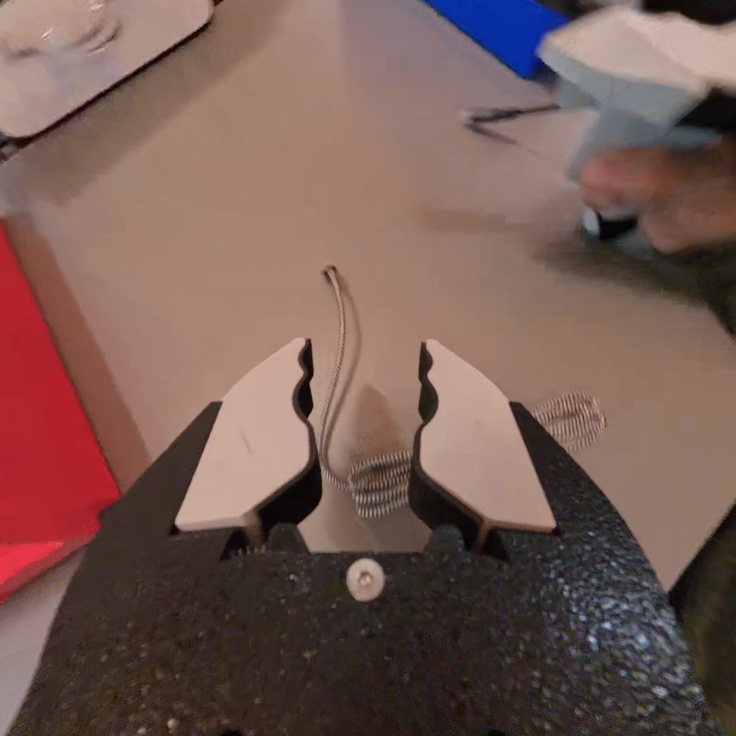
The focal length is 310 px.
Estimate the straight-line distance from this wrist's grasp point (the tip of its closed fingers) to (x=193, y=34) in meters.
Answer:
0.381

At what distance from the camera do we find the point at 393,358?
0.220m

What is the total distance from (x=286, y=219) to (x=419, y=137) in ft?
0.431

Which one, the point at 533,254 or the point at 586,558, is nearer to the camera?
the point at 586,558

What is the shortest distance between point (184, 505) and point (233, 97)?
1.159 ft

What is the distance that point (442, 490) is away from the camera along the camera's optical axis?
0.220 feet

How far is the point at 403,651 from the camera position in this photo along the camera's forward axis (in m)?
0.042

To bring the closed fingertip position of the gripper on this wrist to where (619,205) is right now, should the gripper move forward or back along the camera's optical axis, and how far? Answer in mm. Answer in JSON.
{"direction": "forward", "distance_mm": 49}

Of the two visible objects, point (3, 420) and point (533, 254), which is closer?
point (3, 420)

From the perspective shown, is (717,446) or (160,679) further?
(717,446)

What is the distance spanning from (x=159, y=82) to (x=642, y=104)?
377 millimetres

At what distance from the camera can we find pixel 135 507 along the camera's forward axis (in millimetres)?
63

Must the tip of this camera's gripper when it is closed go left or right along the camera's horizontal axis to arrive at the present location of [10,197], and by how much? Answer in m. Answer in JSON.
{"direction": "left", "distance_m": 0.304}

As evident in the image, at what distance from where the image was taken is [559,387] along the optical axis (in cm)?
21.0

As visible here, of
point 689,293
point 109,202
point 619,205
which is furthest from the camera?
point 109,202

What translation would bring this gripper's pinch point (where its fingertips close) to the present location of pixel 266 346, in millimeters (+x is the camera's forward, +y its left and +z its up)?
(83, 73, 5)

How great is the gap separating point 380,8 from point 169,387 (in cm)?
39.1

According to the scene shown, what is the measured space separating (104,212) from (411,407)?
29.8cm

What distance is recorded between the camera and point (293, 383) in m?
0.098

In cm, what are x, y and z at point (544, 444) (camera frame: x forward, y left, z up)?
(7.8, -4.5, -1.9)

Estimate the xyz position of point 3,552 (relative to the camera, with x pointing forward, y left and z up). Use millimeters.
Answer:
(154, 182, -92)

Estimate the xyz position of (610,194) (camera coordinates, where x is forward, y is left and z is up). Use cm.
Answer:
(16.1, -12.6, 9.0)

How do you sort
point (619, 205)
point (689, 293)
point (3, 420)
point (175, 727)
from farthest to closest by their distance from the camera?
point (689, 293)
point (619, 205)
point (3, 420)
point (175, 727)

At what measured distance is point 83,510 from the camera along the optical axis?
0.171 meters

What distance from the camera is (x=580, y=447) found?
20.1 cm

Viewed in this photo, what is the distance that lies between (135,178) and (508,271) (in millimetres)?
317

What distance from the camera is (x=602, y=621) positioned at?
0.157 feet
